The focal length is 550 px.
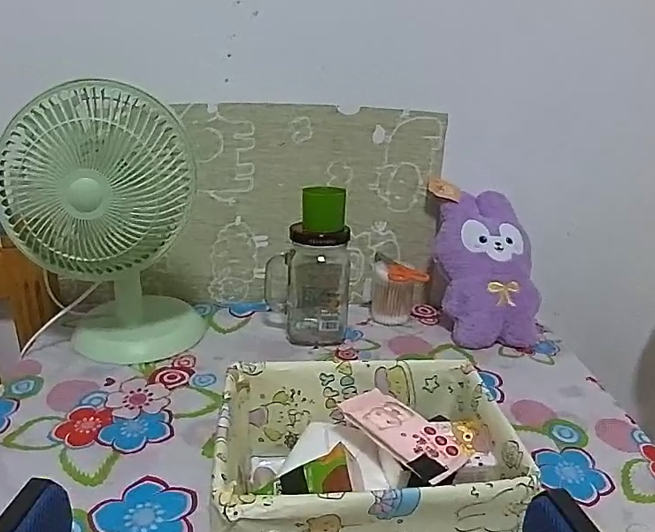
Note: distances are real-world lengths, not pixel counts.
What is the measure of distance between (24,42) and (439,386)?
0.697 m

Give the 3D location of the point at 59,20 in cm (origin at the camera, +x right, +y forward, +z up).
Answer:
(-36.2, 64.0, 35.4)

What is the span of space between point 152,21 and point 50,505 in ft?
2.319

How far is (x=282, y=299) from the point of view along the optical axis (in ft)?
2.482

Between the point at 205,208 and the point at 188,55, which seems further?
the point at 205,208

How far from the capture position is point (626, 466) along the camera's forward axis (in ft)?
1.460

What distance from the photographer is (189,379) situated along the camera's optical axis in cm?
58.0

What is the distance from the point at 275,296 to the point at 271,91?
11.17 inches

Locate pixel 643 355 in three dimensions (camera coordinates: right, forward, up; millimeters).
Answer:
(604, 901, -152)

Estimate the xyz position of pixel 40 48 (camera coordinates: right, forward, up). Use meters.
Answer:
(-0.394, 0.647, 0.319)

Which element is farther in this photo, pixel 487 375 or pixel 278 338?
pixel 278 338

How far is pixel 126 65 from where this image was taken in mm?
674

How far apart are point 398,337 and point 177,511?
1.294ft

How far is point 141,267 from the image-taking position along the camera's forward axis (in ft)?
1.874

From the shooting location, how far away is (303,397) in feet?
1.375

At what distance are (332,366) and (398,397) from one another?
61 millimetres

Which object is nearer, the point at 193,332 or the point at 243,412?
the point at 243,412

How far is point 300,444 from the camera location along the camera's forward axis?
0.392 meters

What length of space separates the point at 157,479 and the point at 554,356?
51.4 centimetres

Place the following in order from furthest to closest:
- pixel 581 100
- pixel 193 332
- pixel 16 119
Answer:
pixel 581 100, pixel 193 332, pixel 16 119

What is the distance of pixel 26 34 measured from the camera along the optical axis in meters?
0.637

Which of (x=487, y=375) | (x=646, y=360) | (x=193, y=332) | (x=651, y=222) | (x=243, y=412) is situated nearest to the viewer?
(x=243, y=412)

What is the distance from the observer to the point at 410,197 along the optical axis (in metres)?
0.774
